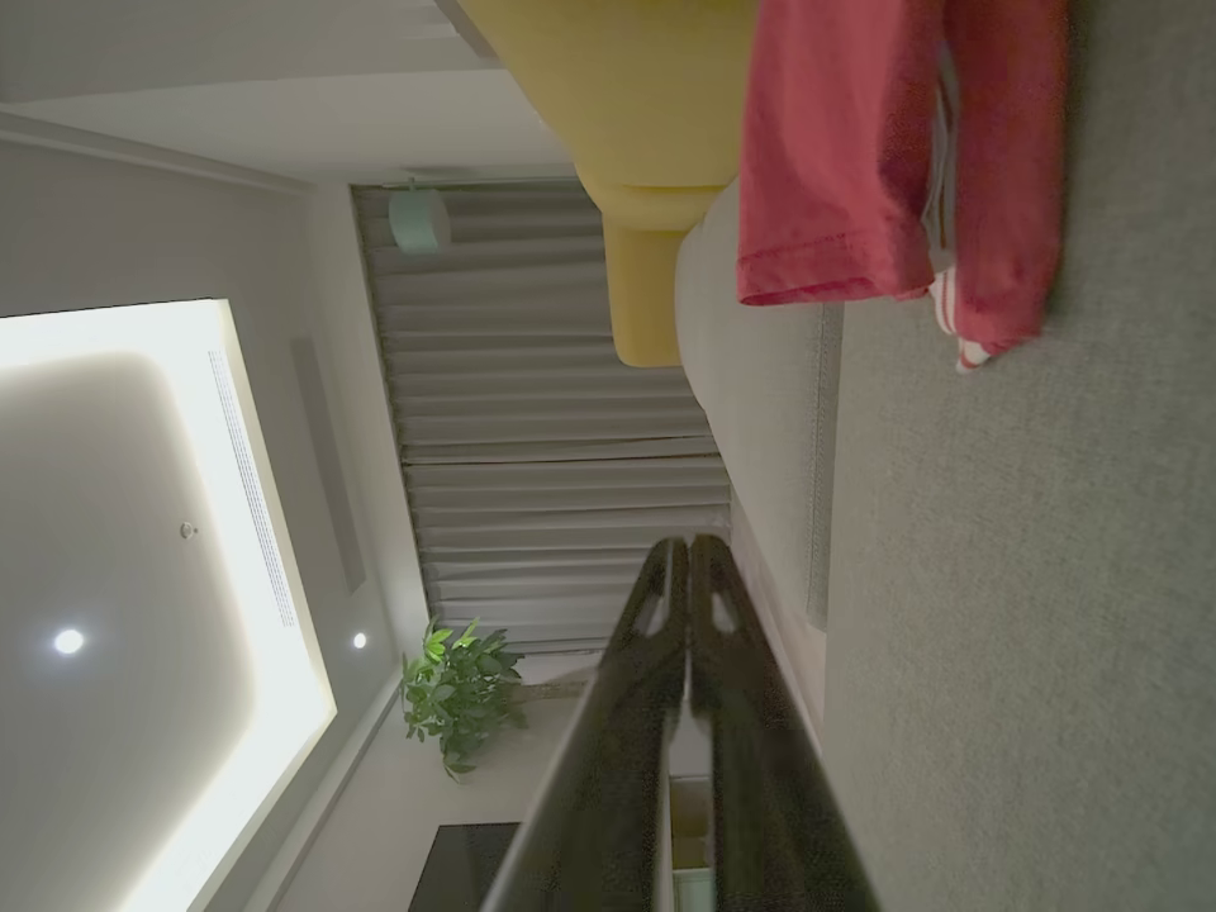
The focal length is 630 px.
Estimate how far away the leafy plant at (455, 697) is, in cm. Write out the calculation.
True span ≈ 59.1 cm
Edges: (403, 704), (514, 691)
Span in the image = sqrt((514 - 403)^2 + (704 - 691)^2) = 112 px
Depth = focal length * true span / span in the image = 630 * 59.1 / 112 = 332.4 cm
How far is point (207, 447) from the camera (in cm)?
272.5
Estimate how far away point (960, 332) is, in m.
0.186
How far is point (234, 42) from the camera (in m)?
1.460
